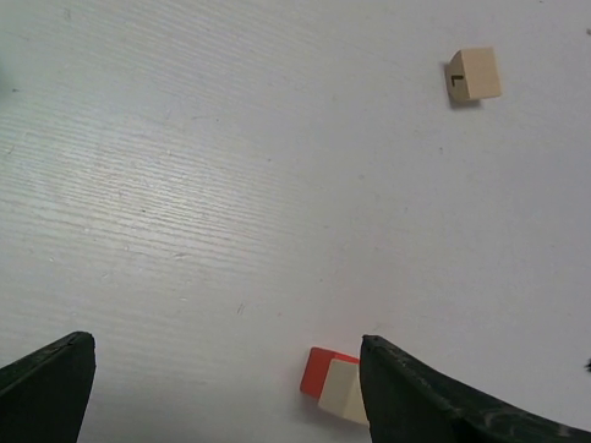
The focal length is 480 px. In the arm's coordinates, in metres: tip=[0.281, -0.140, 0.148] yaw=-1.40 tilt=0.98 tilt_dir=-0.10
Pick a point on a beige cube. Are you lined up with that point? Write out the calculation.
Beige cube: pixel (472, 71)
Spot straight below the gripper: (146, 329)
Gap right in the image: about 0.215 m
Gap up in the image: about 0.177 m
Image right, in the arm's axes = (cos(yaw), sin(yaw)) = (cos(-1.40), sin(-1.40)) = (0.170, -0.985)
Image up, in the arm's axes = (-sin(yaw), cos(yaw)) = (0.985, 0.170)
Move = gap right * image right + gap up * image up = 0.215 * (0.170, -0.985) + 0.177 * (0.985, 0.170) = (0.211, -0.182) m
New position = tip + move = (0.281, -0.140) + (0.211, -0.182) = (0.492, -0.322) m
Distance to move = sqrt(0.211^2 + (-0.182)^2) = 0.279 m
Lined up (within 0.02 m)? 0.279 >= 0.02, so no
